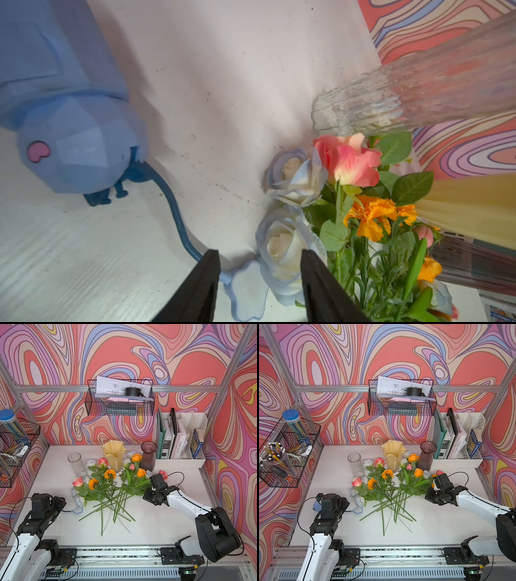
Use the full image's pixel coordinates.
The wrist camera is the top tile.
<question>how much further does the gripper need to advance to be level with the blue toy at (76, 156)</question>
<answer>approximately 1.3 centimetres</answer>
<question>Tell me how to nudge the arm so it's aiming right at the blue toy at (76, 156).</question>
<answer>8.6 centimetres left, 5.1 centimetres up</answer>
